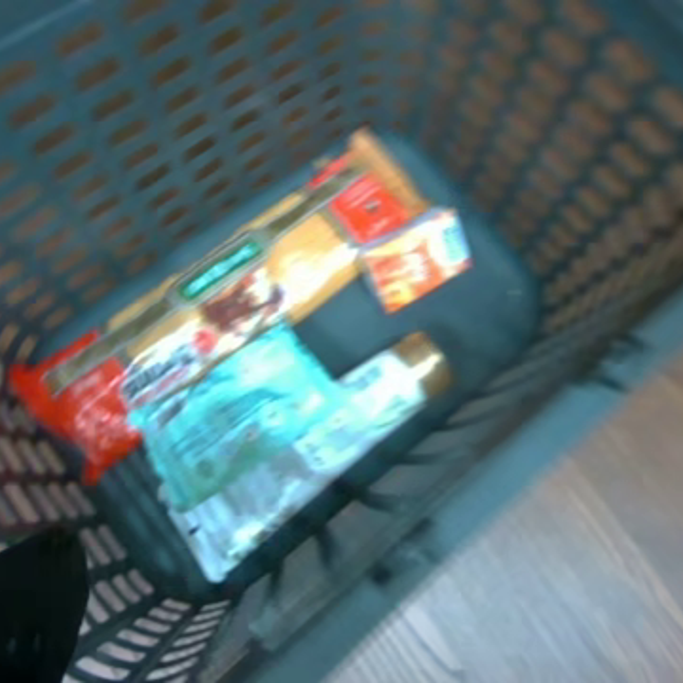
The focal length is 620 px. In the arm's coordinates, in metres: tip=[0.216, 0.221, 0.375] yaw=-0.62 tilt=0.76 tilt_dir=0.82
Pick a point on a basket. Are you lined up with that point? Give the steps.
Basket: at (44, 143)
Where the gripper would land, going straight down: (340, 540)
Error right in the picture: about -0.162 m
Error up in the picture: about 0.195 m
Picture right, in the arm's axes = (cos(yaw), sin(yaw)) = (cos(-0.62), sin(-0.62)) = (0.814, -0.581)
Picture up, in the arm's axes = (-sin(yaw), cos(yaw)) = (0.581, 0.814)
Move = error right * picture right + error up * picture up = -0.162 * (0.814, -0.581) + 0.195 * (0.581, 0.814) = (-0.019, 0.253) m
Target = tip + move = (0.216, 0.221) + (-0.019, 0.253) = (0.197, 0.474) m
Length of the move = sqrt((-0.019)^2 + 0.253^2) = 0.254 m
Lined up (within 0.02 m)? 0.254 >= 0.02, so no
